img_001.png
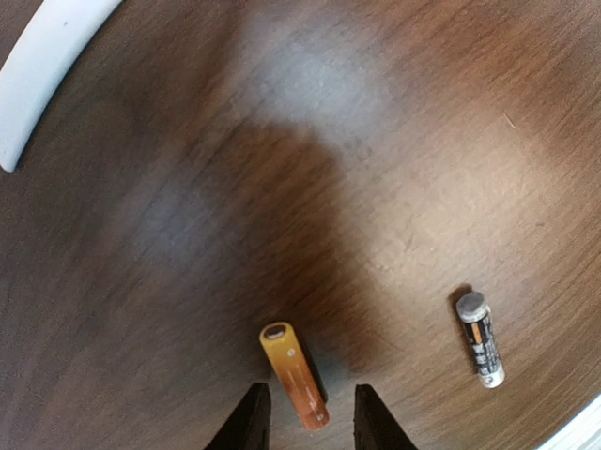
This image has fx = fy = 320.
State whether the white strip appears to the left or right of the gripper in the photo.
Left

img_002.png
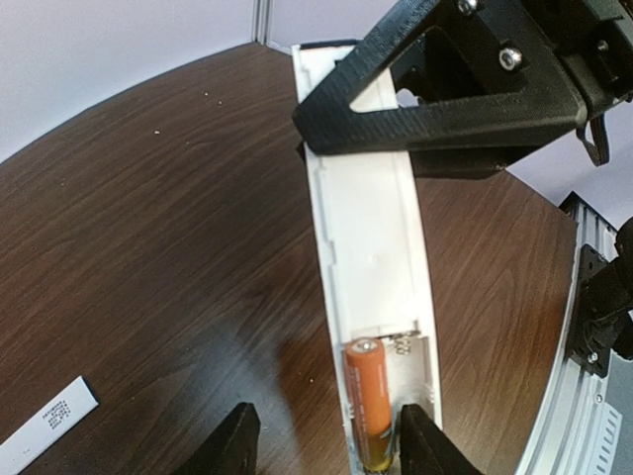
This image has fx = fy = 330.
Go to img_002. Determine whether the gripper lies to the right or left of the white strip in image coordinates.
Right

